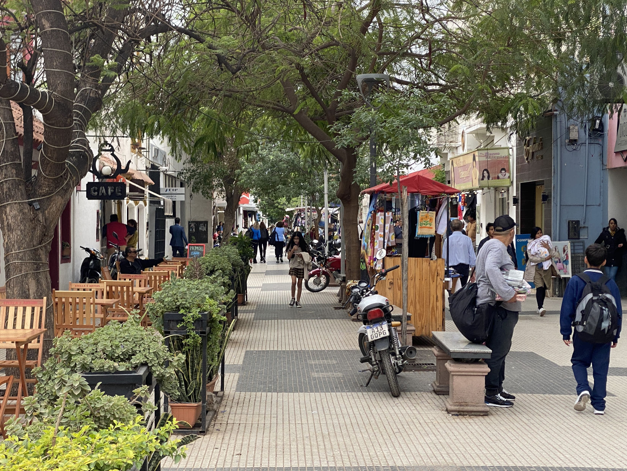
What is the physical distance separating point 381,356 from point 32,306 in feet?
11.8

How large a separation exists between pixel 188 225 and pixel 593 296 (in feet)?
89.5

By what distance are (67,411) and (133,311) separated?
10.3 ft

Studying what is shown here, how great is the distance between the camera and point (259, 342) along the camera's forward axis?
40.7 ft

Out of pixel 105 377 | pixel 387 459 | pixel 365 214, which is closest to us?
pixel 105 377

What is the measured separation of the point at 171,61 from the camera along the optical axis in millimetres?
12688

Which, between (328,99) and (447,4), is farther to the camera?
(328,99)

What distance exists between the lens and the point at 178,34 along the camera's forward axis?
1225cm

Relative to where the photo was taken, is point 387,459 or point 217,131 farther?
point 217,131

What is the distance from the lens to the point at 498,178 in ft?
79.2

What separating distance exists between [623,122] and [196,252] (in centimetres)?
1070

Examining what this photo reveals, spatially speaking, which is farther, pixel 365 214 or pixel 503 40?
pixel 365 214

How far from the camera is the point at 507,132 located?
76.7ft

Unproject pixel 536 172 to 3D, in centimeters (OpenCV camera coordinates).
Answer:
(595, -166, 2150)

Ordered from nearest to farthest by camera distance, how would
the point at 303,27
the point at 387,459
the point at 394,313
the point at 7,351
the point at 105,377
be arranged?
the point at 105,377, the point at 387,459, the point at 7,351, the point at 394,313, the point at 303,27

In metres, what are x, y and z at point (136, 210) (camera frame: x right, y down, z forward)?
(-7.44, -1.07, 33.74)

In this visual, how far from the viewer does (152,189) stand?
114ft

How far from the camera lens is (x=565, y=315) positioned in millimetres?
7823

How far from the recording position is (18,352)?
22.6ft

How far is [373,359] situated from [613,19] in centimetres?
791

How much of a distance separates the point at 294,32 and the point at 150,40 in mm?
4541

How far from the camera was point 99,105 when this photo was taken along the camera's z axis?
29.5 feet

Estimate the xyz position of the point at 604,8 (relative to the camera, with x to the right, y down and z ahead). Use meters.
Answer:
(4.76, -3.70, 13.26)
